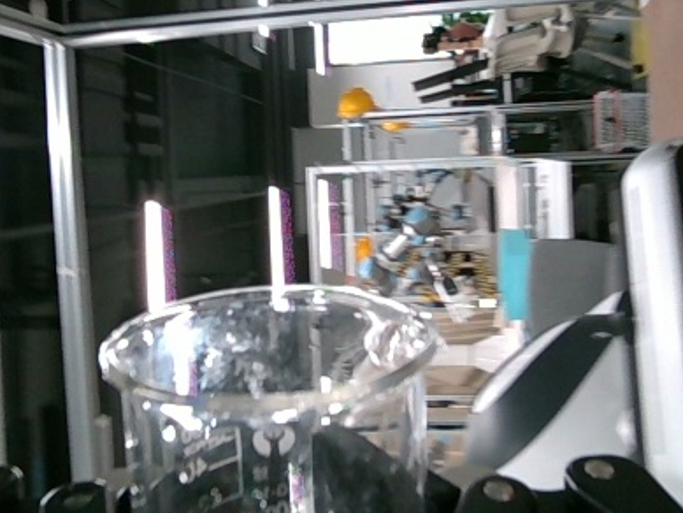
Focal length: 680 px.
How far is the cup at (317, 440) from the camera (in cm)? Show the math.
Real size ≈ 4.5 cm
Edges: (125, 440), (425, 440)
Apparent size = 425 − 125 = 300 px
Distance = focal length × real size / apparent size = 680 × 4.5 / 300 = 10.2 cm
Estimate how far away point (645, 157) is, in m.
0.184
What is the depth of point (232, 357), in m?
0.122
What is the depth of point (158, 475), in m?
0.097
